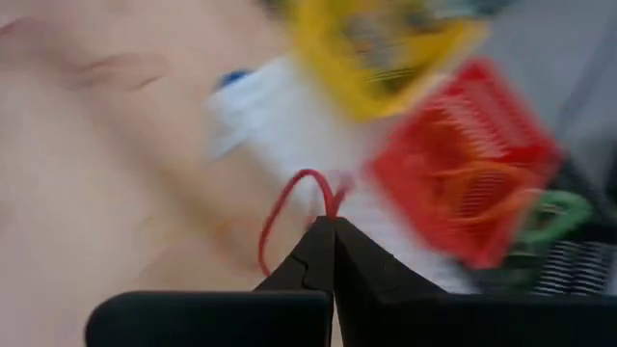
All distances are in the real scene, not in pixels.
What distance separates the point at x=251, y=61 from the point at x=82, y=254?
Estimated: 0.287 metres.
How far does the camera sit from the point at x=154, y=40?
Somewhere near 0.365 metres.
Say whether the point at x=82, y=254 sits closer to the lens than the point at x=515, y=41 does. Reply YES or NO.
YES
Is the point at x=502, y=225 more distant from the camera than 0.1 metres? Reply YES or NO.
YES
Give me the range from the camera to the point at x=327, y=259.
I'd estimate 0.073 metres.
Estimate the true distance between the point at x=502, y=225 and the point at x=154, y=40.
They're about 0.413 metres apart.
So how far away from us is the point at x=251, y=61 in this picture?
Roughly 0.406 metres.
